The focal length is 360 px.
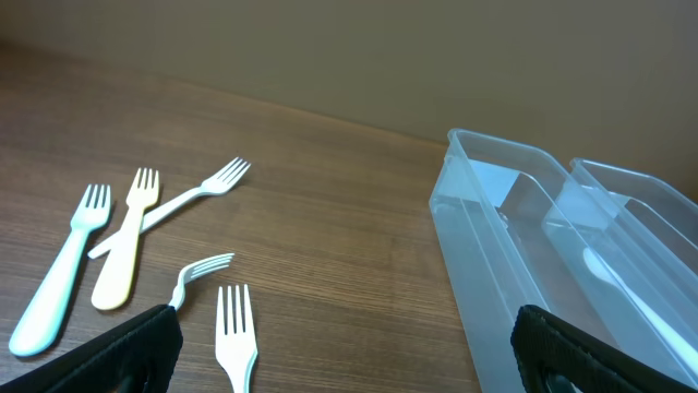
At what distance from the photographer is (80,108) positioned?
1.442 ft

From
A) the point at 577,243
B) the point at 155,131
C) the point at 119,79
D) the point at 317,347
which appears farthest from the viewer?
the point at 119,79

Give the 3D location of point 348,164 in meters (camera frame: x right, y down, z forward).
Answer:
(-0.002, -0.046, 0.488)

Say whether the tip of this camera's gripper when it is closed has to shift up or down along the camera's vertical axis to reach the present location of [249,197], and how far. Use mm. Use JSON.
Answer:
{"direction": "up", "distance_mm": 34}

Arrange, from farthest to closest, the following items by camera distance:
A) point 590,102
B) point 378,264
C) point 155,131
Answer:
point 590,102 → point 155,131 → point 378,264

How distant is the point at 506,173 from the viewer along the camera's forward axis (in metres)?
0.436

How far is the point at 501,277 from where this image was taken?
0.822ft

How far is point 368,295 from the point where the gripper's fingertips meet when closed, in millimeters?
220

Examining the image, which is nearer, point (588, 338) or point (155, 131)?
point (588, 338)

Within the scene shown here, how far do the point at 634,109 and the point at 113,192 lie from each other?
750 millimetres

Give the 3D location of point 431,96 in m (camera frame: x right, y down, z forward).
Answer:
(0.134, -0.166, 0.581)

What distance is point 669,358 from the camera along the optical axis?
0.936 ft

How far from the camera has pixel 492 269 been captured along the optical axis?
0.873 ft

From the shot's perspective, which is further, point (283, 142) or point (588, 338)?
point (283, 142)

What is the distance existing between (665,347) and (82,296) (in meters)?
0.454

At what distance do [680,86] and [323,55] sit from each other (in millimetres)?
565

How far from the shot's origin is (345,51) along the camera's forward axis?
54.6 centimetres

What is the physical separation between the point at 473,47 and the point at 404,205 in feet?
0.931

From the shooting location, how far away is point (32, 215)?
29.0cm

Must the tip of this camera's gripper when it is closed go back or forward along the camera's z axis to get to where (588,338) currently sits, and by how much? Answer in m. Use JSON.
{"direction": "back", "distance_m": 0.023}

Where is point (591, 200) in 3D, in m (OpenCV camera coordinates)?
(0.280, 0.003, 0.406)

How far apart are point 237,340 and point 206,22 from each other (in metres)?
0.481

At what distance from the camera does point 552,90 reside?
1.858 feet

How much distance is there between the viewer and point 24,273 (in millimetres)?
249

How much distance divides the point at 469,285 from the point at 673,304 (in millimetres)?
237

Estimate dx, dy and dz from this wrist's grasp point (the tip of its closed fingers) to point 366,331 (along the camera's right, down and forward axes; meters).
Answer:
(0.015, 0.072, 0.184)
